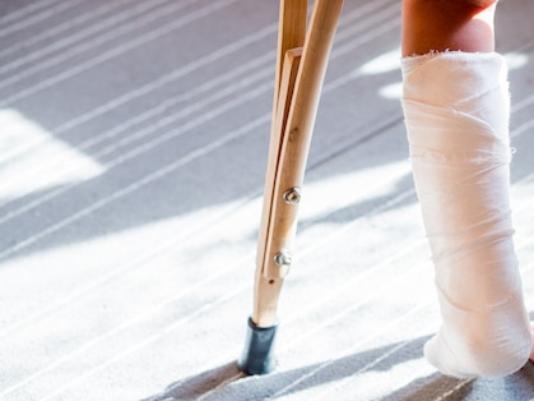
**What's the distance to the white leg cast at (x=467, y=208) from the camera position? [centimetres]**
Its depth is about 119.7 cm.

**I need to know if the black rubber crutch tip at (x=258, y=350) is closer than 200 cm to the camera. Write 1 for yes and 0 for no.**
1

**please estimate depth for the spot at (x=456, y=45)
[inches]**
Looks like 47.1 in.

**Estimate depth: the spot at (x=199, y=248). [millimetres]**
Estimated at 1580 mm.

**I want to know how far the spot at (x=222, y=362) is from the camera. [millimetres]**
Roughly 1432 mm from the viewpoint.

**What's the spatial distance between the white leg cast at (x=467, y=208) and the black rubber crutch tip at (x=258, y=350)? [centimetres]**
Roughly 29.9 cm in a straight line.

